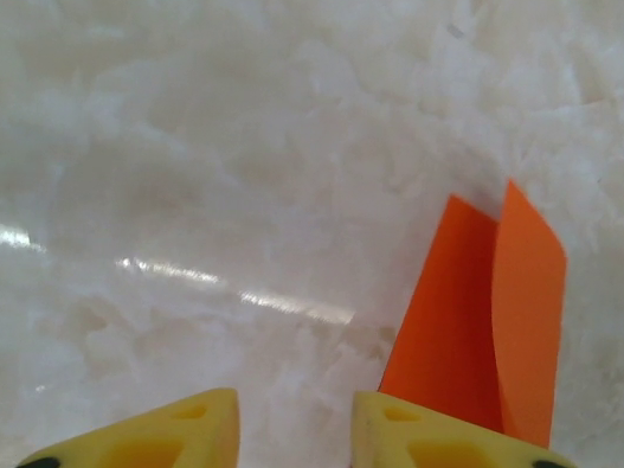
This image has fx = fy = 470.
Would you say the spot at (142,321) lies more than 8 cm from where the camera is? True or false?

True.

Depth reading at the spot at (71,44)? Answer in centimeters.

Roughly 16.5 cm.

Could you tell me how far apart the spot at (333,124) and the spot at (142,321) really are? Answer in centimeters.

Just about 11.7 cm.

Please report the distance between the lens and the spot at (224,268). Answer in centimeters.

Estimated at 19.0 cm.

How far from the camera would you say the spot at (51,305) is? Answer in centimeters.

Depth: 16.3 cm.

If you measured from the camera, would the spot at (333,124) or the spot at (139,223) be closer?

The spot at (139,223) is in front.

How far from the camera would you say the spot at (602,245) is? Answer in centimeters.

It's 29.4 cm away.

